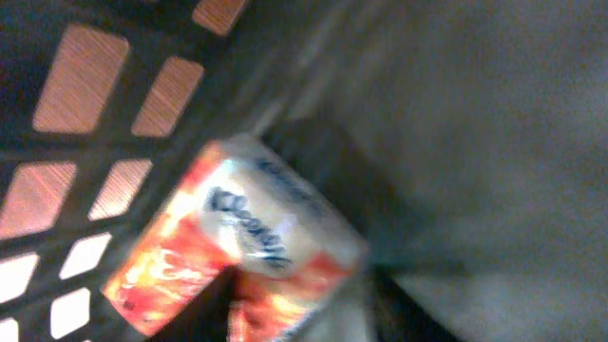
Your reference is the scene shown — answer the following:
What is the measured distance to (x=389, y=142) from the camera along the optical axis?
0.300ft

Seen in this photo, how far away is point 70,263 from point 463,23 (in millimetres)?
146

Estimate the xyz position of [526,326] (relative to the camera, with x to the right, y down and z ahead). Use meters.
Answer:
(0.062, 0.044, 0.086)

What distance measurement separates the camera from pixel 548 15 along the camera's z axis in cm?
7.4

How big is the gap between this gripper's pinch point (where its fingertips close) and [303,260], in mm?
18

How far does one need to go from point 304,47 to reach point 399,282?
78 mm

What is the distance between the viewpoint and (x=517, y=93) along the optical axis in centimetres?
7.9

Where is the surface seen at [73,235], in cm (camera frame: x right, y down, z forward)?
(-7.5, 2.1, 9.9)

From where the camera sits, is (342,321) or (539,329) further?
(342,321)

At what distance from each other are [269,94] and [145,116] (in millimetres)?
37

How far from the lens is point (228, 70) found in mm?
92

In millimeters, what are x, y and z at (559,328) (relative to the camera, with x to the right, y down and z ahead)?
(69, 43, 83)

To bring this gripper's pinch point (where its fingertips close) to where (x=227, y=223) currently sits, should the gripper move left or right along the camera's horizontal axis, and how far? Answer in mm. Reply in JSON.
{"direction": "left", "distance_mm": 20}

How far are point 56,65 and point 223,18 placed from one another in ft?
0.128

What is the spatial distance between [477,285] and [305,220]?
0.054 metres

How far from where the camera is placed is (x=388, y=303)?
0.249 feet

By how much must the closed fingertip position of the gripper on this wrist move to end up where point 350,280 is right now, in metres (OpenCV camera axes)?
(0.016, 0.002, 0.007)

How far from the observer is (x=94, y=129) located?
0.252 feet

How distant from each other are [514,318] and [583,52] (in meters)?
0.072

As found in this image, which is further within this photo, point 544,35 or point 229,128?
point 229,128

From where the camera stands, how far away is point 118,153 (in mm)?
88

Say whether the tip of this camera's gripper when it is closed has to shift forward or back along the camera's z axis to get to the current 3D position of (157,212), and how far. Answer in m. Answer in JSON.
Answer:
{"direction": "forward", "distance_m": 0.019}

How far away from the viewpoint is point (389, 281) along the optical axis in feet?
0.270

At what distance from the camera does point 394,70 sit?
0.288ft
